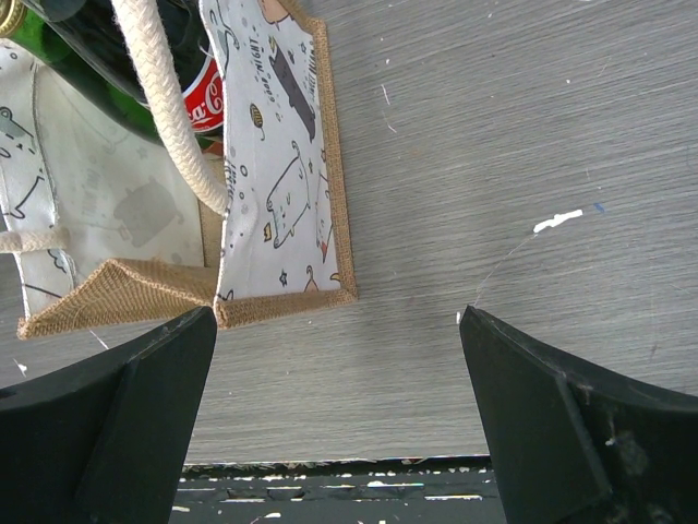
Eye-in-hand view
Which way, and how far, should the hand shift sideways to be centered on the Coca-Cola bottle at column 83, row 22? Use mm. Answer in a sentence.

The off-center distance of the Coca-Cola bottle at column 83, row 22 from the gripper centerline is 97 millimetres to the left.

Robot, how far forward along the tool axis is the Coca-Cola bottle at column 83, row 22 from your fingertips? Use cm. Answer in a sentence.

Depth-wise, along the approach, the Coca-Cola bottle at column 83, row 22 lies in front of the fingers by 9.2 centimetres.

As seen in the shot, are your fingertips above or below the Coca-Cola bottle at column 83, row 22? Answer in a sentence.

The fingertips appear below the Coca-Cola bottle at column 83, row 22 in the shot.

